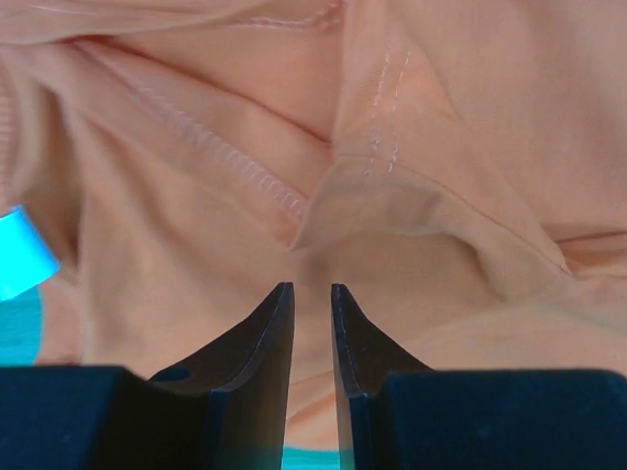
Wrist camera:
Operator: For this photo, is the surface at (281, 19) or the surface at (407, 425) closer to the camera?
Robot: the surface at (407, 425)
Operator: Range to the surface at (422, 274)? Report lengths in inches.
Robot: 6.2 inches
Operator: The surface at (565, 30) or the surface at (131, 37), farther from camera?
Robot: the surface at (131, 37)
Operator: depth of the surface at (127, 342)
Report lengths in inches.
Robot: 7.7 inches
